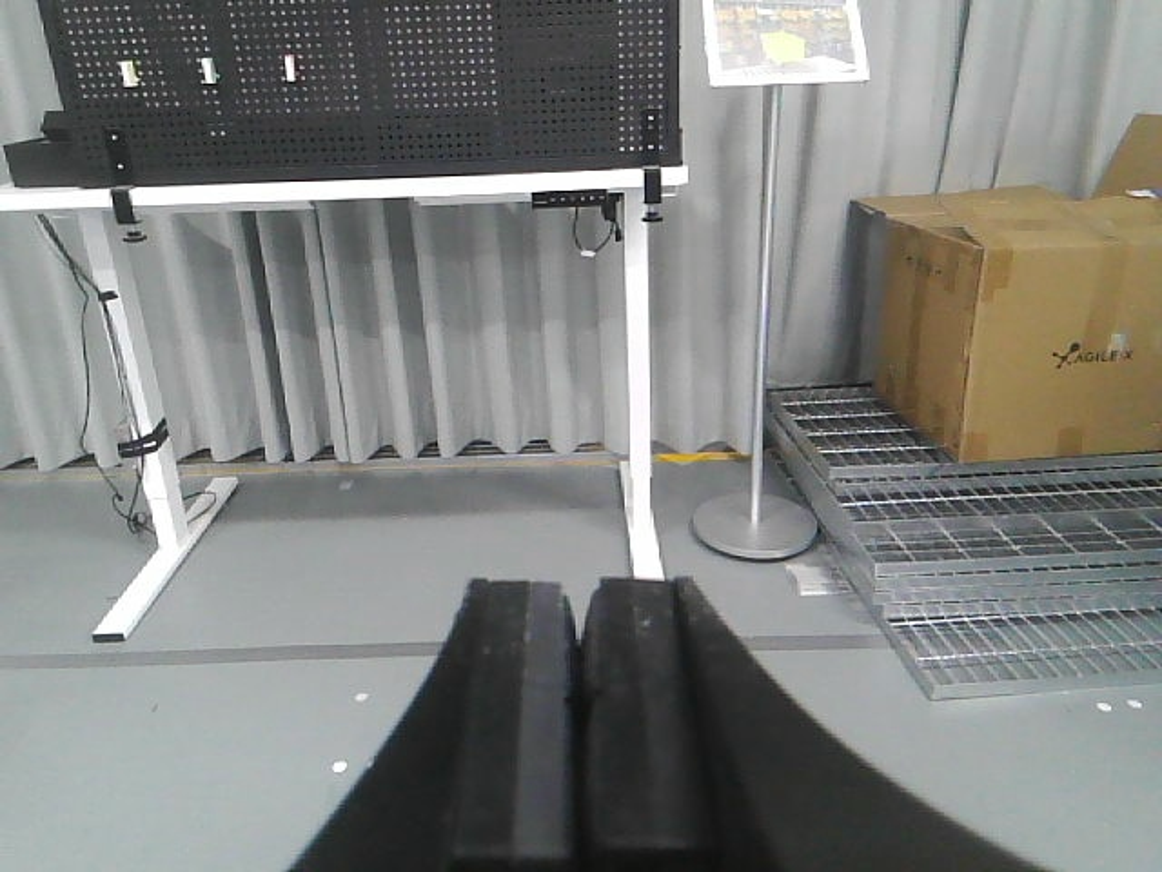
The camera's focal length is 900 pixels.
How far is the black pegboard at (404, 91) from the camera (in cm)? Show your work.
True span ~ 98.7 cm
Edge pixels: (60, 91), (678, 91)
Span in pixels = 678 - 60 = 618 px
Distance from the camera = focal length * true span / span in pixels = 900 * 98.7 / 618 = 143.7 cm
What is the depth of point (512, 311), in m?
2.326
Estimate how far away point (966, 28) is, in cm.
219.4
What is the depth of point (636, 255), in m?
1.785
